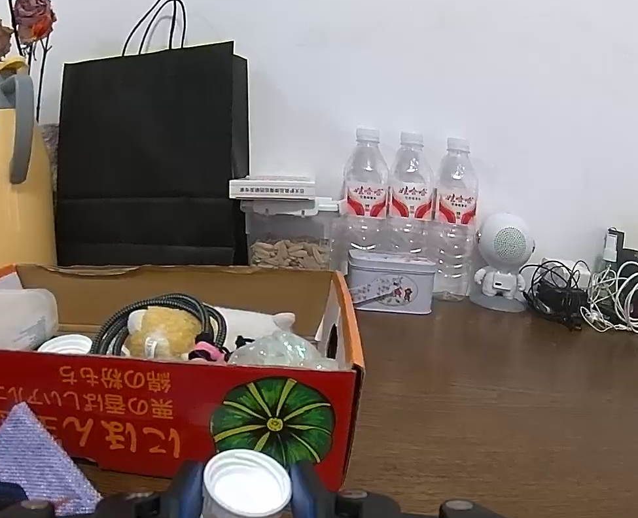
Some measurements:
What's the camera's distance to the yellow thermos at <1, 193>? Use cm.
About 46.0 cm.

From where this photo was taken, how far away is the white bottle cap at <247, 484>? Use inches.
About 4.8 in.

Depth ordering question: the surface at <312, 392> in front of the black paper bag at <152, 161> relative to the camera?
Yep.

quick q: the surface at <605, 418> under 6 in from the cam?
Nope.

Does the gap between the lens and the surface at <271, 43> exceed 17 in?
Yep.

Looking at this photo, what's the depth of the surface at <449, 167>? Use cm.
About 66.4 cm.

